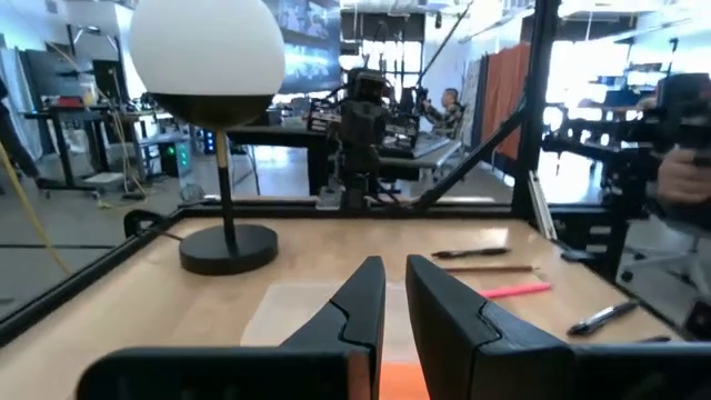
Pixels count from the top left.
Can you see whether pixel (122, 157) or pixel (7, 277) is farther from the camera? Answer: Pixel (122, 157)
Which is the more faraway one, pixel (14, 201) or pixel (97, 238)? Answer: Pixel (14, 201)
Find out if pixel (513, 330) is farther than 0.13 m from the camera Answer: No
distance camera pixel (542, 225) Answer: 0.70 m
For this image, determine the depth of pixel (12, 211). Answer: 3.31 m
